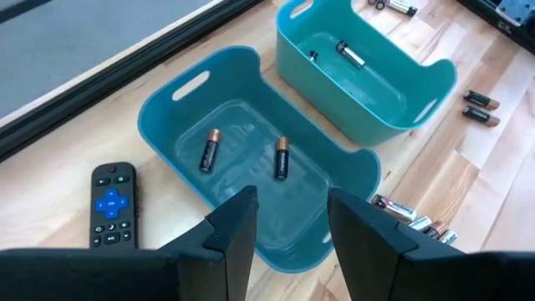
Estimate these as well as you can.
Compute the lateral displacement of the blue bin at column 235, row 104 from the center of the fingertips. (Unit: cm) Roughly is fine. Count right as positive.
-5
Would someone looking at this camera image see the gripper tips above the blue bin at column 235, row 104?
no
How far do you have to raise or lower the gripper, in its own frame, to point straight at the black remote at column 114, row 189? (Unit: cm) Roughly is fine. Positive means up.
-7
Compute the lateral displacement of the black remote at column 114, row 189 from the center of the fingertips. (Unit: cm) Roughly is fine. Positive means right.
-16
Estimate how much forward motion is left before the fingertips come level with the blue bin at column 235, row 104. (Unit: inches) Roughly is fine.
9
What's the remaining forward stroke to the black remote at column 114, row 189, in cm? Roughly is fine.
14
